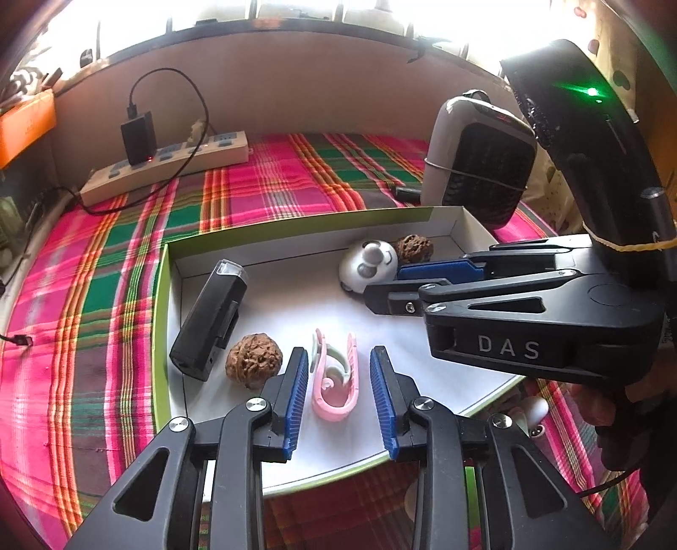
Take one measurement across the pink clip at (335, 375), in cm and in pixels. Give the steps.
Real size ~ 2.1 cm
Opposite edges: (314, 375), (358, 375)
Size in the image = 358 - 314 = 44 px
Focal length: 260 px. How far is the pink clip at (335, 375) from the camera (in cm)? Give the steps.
Distance = focal length * real size / size in the image = 260 * 2.1 / 44 = 12.4 cm
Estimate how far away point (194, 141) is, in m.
0.275
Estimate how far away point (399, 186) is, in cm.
27.9
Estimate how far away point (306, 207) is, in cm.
23.9
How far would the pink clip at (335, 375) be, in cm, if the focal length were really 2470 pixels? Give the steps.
Distance = focal length * real size / size in the image = 2470 * 2.1 / 44 = 117.9 cm
